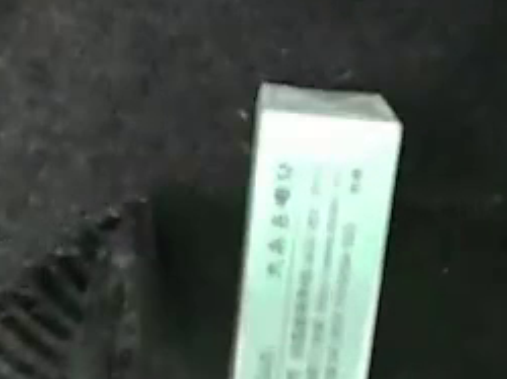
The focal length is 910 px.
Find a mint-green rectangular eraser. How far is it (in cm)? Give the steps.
Pixel: (305, 335)
Opposite edges: (235, 326), (372, 340)
Apparent size = sqrt((372 - 235)^2 + (340 - 326)^2) = 138 px
Physical size: about 1.7 cm
Distance from the camera = focal length * physical size / apparent size = 910 * 1.7 / 138 = 11.2 cm
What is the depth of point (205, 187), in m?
0.13
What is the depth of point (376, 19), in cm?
12.3
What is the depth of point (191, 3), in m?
0.12
